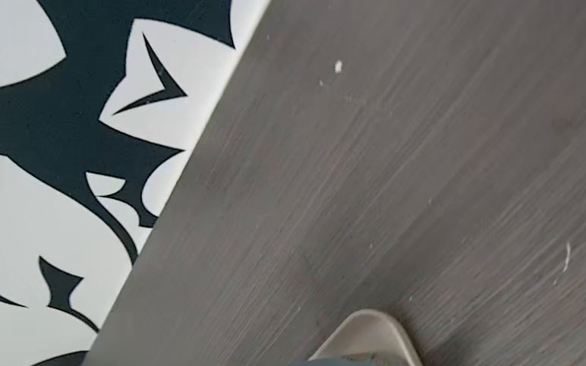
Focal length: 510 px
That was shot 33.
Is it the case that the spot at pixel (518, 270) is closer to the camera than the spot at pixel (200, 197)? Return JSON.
{"answer": true}
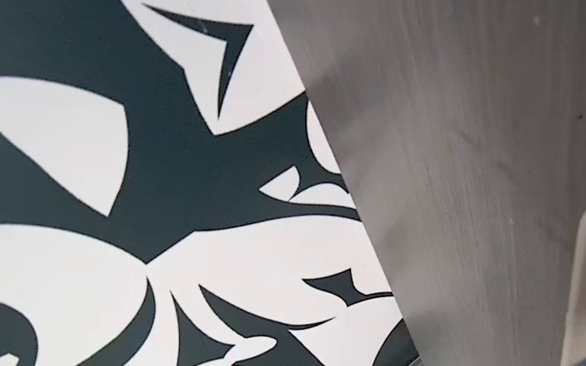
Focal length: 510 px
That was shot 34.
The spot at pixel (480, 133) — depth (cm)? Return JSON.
{"answer_cm": 17.4}
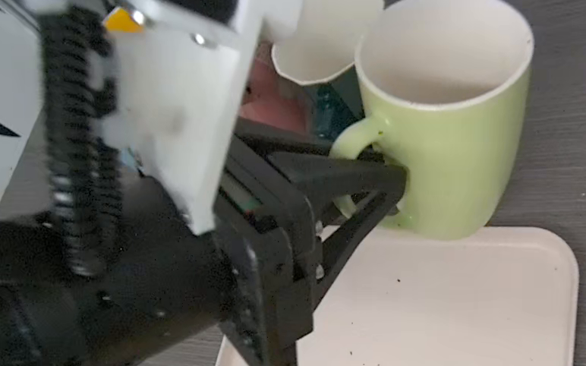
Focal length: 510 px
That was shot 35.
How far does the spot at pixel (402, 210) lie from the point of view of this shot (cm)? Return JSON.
{"answer_cm": 27.1}
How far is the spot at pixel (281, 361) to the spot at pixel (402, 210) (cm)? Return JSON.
{"answer_cm": 11.6}
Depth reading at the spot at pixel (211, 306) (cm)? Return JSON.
{"answer_cm": 18.8}
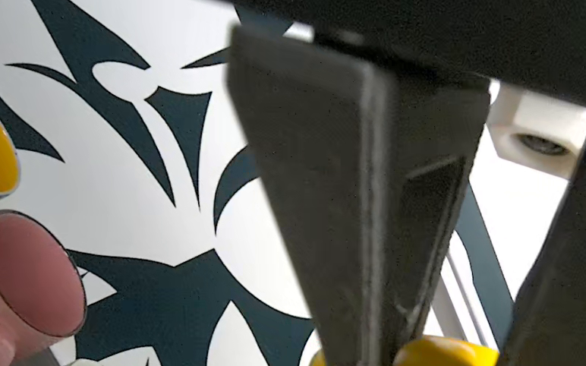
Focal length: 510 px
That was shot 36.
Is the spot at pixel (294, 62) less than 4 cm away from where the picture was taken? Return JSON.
{"answer": false}
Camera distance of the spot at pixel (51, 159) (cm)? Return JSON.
{"answer_cm": 60.0}
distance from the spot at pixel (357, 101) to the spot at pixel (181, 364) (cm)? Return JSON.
{"answer_cm": 57.5}
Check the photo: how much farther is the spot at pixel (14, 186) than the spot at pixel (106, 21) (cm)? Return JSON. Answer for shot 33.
{"answer_cm": 9.0}
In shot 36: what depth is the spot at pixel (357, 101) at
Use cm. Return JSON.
{"answer_cm": 6.4}
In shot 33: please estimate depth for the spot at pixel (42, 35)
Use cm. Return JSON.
{"answer_cm": 48.4}
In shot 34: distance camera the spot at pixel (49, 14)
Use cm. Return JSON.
{"answer_cm": 34.2}
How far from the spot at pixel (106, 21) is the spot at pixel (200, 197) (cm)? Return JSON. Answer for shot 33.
{"answer_cm": 14.8}
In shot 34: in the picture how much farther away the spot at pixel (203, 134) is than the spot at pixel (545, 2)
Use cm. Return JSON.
{"answer_cm": 30.4}
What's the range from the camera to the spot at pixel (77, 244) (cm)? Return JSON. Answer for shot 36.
{"answer_cm": 59.7}
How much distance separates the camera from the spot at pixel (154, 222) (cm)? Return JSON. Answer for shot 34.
{"answer_cm": 44.1}
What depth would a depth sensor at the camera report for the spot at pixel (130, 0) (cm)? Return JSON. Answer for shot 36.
{"answer_cm": 59.5}
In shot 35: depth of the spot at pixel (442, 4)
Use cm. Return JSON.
{"answer_cm": 26.8}
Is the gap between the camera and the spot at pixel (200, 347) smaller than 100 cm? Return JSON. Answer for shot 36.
{"answer": true}
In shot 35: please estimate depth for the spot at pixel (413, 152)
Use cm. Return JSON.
{"answer_cm": 23.8}
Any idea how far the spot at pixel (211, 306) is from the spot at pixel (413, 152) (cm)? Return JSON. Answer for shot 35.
{"answer_cm": 11.2}
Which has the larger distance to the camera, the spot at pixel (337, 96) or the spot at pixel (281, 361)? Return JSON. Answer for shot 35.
{"answer": "spot at pixel (337, 96)"}
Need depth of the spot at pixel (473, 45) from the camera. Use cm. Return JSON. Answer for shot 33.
{"answer_cm": 28.3}
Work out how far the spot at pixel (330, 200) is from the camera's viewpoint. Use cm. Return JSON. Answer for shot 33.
{"answer_cm": 36.9}
